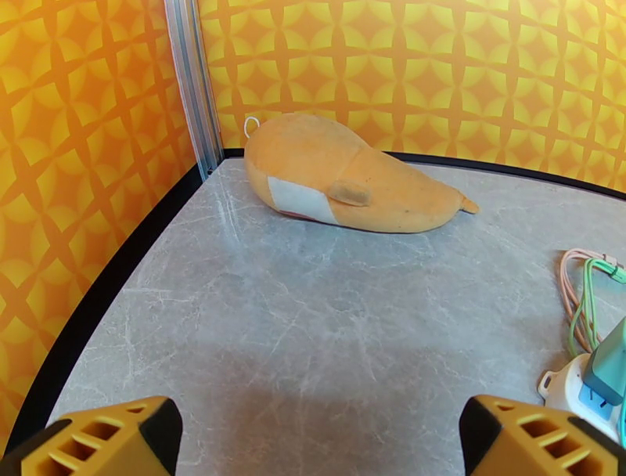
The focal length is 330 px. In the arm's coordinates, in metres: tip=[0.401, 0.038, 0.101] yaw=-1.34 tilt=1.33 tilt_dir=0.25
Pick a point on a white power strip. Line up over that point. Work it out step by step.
White power strip: at (559, 389)
Spot straight below the gripper: (332, 466)
Offset right in the image ≈ 0.143 m
Offset up in the image ≈ 0.014 m
Image right, in the arm's axes = (cos(yaw), sin(yaw)) = (cos(-1.34), sin(-1.34)) = (0.229, -0.973)
Image up, in the arm's axes = (-sin(yaw), cos(yaw)) = (0.973, 0.229)
Move = offset right × image right + offset up × image up = 0.143 × (0.229, -0.973) + 0.014 × (0.973, 0.229) = (0.046, -0.136) m
Target = tip + move = (0.401, 0.038) + (0.046, -0.136) = (0.447, -0.098) m
Distance to move = √(0.046² + (-0.136)²) = 0.144 m
Lined up before moving (within 0.02 m)? 0.144 ≥ 0.02, so no
